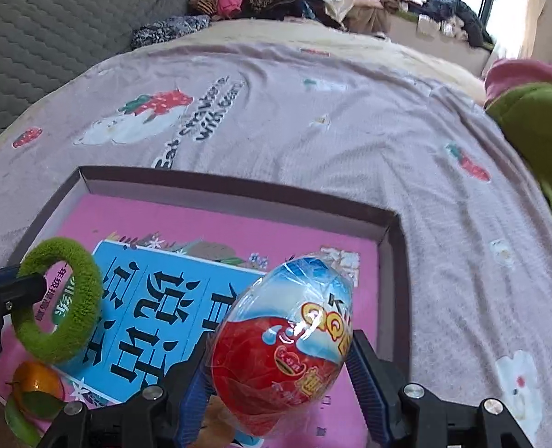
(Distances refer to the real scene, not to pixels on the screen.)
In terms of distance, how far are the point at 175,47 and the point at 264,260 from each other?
2.266ft

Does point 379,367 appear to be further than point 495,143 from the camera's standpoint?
No

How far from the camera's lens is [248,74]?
446 mm

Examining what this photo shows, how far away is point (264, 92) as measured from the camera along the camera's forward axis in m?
0.392

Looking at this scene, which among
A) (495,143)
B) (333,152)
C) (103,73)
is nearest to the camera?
(333,152)

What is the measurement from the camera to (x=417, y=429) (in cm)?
4.8

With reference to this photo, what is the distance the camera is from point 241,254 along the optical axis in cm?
20.2

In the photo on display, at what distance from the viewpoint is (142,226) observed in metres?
0.217

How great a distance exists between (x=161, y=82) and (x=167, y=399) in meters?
0.506

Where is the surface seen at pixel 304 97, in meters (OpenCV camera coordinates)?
(0.040, -0.189, 0.388)

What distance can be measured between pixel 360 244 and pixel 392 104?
0.312 metres

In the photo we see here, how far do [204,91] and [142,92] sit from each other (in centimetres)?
11.7

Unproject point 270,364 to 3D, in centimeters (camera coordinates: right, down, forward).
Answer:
(-0.2, 4.0, 7.4)

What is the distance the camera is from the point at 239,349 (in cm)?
7.6

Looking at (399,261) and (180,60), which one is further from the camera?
(180,60)

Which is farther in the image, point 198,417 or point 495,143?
point 495,143

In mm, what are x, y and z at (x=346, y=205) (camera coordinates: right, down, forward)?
(53, -15, 209)

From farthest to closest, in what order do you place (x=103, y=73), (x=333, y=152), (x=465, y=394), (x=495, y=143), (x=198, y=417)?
(x=103, y=73) > (x=495, y=143) > (x=333, y=152) > (x=465, y=394) > (x=198, y=417)

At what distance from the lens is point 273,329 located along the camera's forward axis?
3.12 inches

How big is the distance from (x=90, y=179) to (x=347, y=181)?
25.6 centimetres

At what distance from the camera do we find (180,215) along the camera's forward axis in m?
0.225

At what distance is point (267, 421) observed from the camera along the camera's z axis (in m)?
0.079

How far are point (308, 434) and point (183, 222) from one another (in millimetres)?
177
